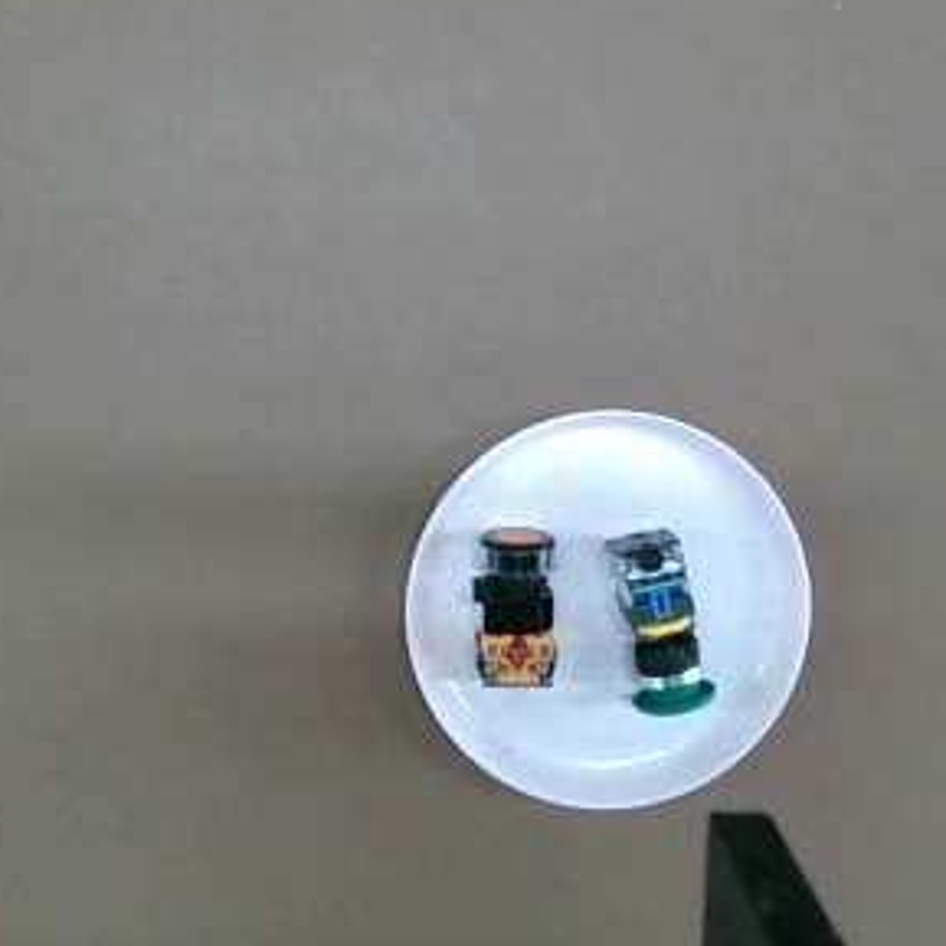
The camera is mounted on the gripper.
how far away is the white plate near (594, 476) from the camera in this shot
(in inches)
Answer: 23.1
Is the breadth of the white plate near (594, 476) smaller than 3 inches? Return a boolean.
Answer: False
